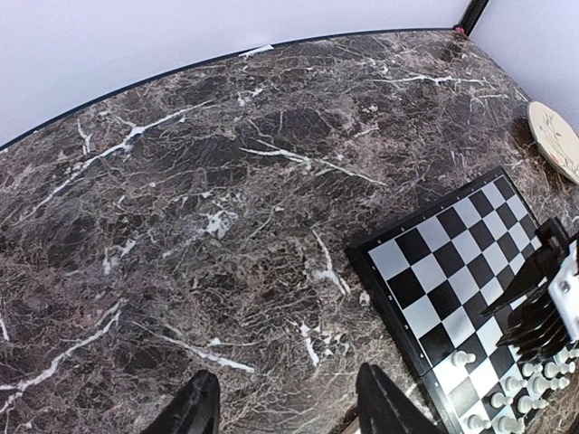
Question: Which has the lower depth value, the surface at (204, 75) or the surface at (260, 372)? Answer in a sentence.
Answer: When the surface at (204, 75) and the surface at (260, 372) are compared by distance to the camera, the closer is the surface at (260, 372).

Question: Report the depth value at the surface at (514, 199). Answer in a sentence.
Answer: Along the camera's viewing axis, the surface at (514, 199) is 33.8 cm out.

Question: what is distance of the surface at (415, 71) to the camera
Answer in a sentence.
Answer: From where the picture was taken, the surface at (415, 71) is about 45.4 cm away.

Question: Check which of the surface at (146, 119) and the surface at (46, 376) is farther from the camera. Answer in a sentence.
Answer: Of the surface at (146, 119) and the surface at (46, 376), the more remote from the camera is the surface at (146, 119).

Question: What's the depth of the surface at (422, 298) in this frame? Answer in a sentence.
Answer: The surface at (422, 298) appears at a camera distance of 26.8 cm.

